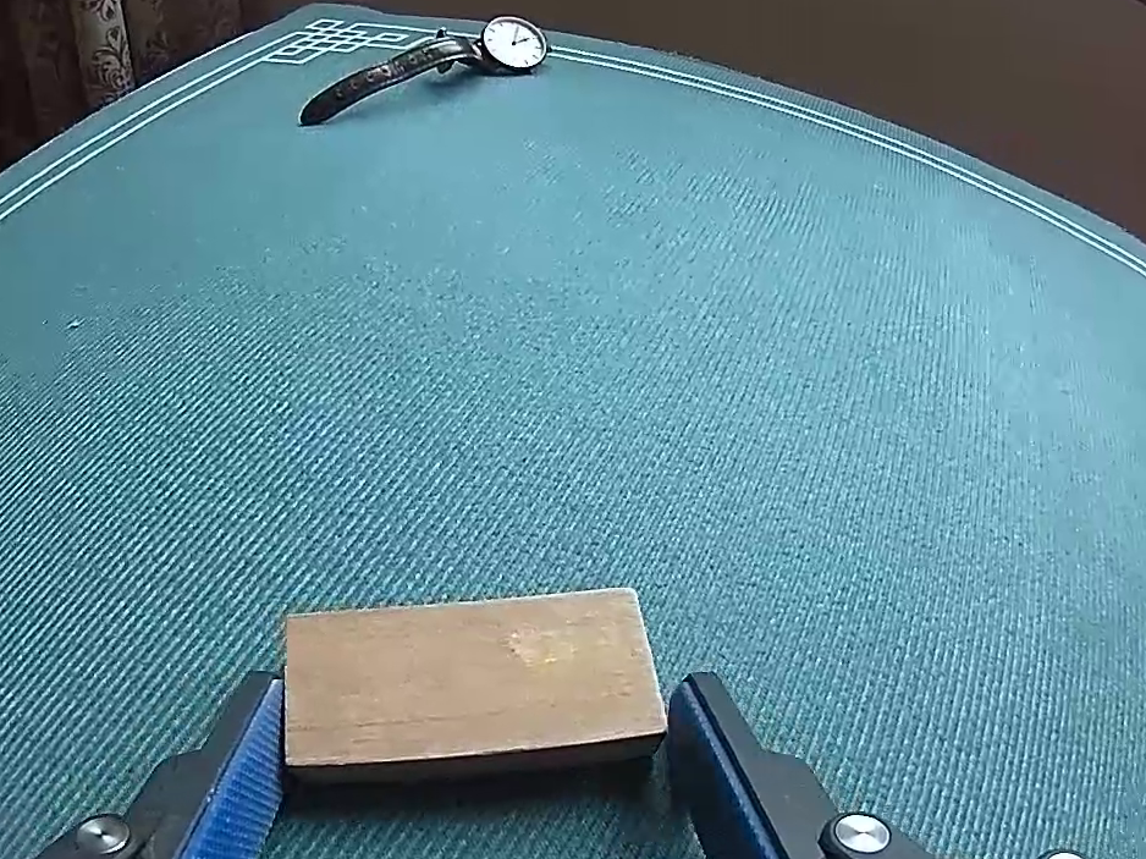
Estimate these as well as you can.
### A helper must lay a rope straight from the camera to one object. Which requires the longest rope, the brown wooden block near (540,679) or the wristwatch? Answer in JSON.
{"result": "the wristwatch"}

### If a depth map placed the brown wooden block near (540,679) at the distance where the wristwatch really is, would the mapped distance for the brown wooden block near (540,679) be too high or too low? Answer in JSON.
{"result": "too high"}

